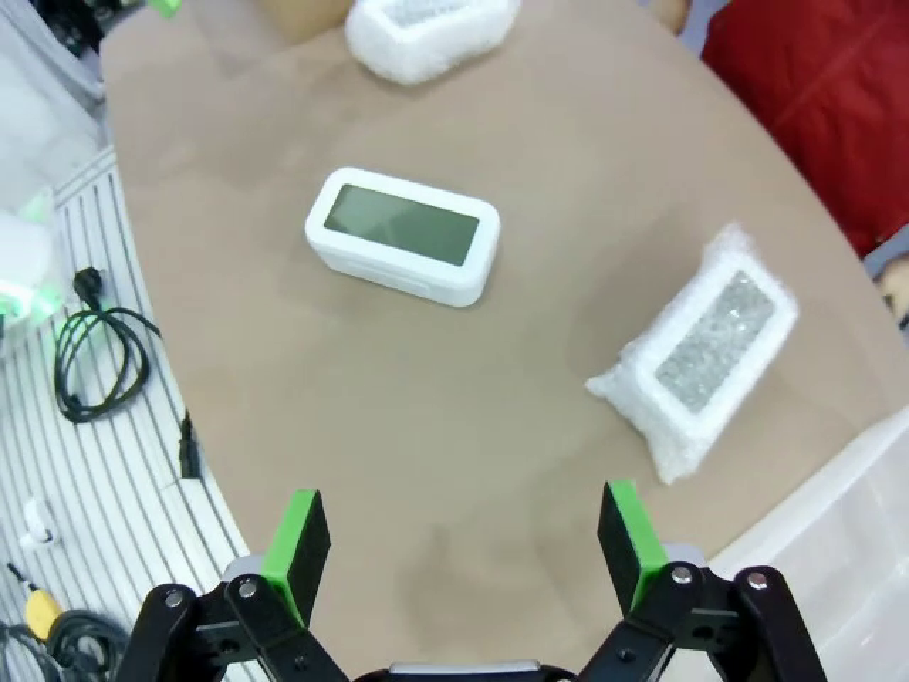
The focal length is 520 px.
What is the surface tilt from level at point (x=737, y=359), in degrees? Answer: 1
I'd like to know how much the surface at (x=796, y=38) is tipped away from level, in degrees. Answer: 82
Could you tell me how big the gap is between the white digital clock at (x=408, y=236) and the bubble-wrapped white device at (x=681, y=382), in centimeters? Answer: 9.7
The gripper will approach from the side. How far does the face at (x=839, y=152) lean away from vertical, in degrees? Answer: 7
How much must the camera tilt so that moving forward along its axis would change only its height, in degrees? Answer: 16
